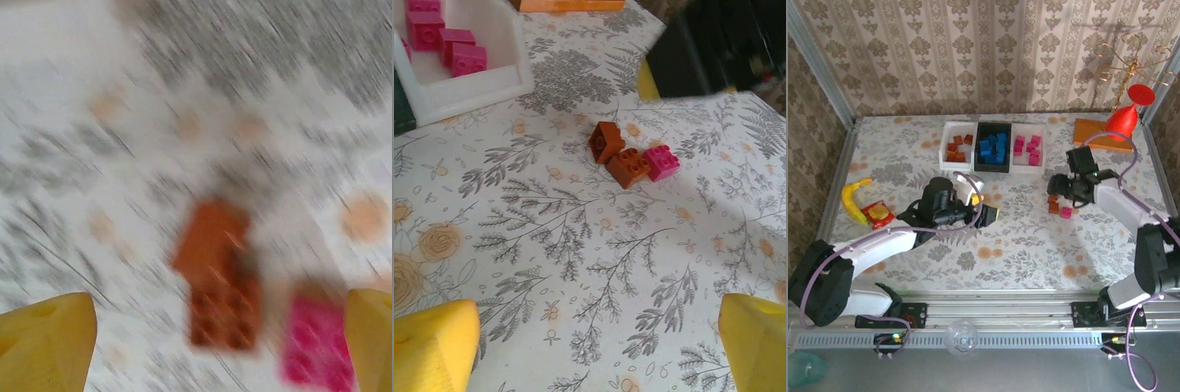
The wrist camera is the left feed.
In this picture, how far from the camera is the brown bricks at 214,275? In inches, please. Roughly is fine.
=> 6
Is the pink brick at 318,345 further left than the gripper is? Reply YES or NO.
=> NO.
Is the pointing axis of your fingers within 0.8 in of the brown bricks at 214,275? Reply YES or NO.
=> NO.
